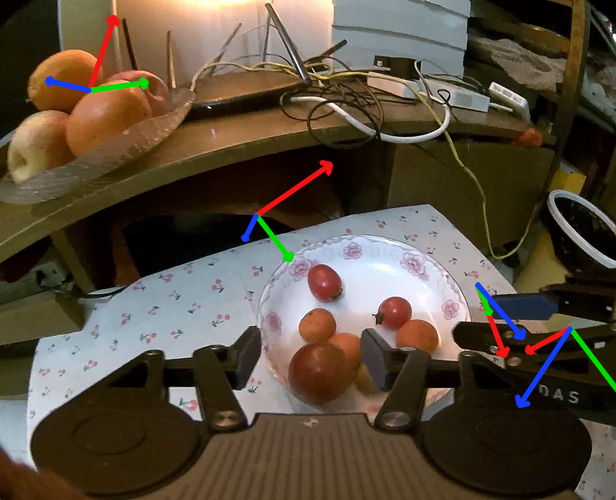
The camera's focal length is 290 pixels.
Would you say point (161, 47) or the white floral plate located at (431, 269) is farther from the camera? point (161, 47)
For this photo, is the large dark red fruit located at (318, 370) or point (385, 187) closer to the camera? the large dark red fruit located at (318, 370)
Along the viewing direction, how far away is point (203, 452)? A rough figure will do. approximately 5 centimetres
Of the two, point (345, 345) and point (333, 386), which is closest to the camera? point (333, 386)
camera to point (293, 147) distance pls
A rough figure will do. approximately 26 centimetres
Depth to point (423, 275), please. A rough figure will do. approximately 26 centimetres
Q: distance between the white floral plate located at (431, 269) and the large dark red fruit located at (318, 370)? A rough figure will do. approximately 16 centimetres
